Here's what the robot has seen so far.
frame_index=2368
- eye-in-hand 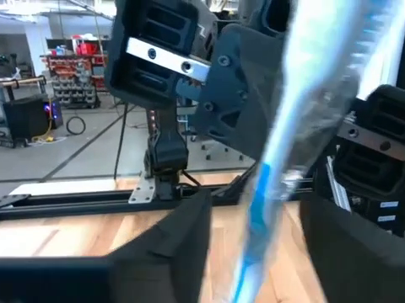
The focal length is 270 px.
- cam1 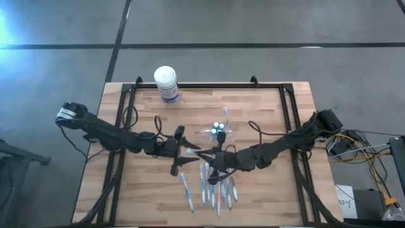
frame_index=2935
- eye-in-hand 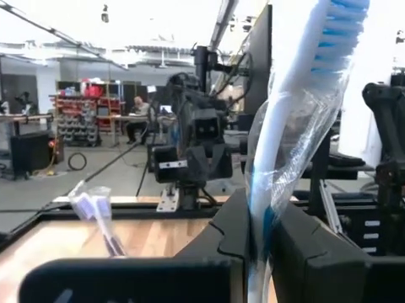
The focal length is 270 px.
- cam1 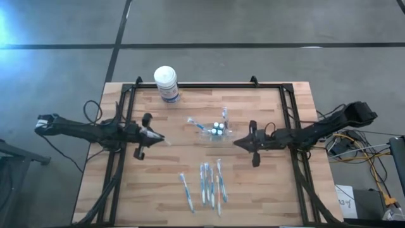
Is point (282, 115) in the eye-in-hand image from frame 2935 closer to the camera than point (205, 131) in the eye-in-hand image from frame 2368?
Yes
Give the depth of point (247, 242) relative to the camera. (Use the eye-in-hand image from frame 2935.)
68 millimeters
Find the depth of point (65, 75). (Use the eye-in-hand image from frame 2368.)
4558 millimeters
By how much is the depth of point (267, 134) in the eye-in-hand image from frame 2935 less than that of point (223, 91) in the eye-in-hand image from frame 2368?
88 millimeters
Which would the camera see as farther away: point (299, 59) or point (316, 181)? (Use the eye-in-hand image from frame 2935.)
Point (316, 181)
